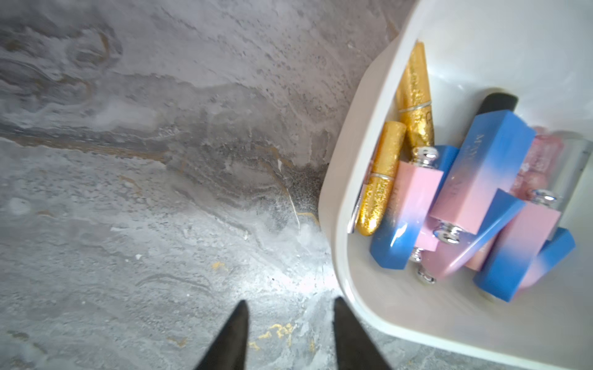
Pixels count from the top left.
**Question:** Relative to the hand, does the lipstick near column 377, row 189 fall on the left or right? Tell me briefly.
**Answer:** From what I can see, right.

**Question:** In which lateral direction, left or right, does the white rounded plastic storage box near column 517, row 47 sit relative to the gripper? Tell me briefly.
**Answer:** Right, judging by the image.

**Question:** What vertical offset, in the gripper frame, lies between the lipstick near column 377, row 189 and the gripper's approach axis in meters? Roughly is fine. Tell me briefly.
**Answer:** Looks like 0.02 meters up.

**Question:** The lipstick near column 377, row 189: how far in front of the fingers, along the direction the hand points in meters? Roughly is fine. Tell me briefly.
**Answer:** 0.07 meters or so.

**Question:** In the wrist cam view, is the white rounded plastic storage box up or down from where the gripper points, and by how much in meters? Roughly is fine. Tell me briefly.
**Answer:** 0.10 meters up in the wrist view.

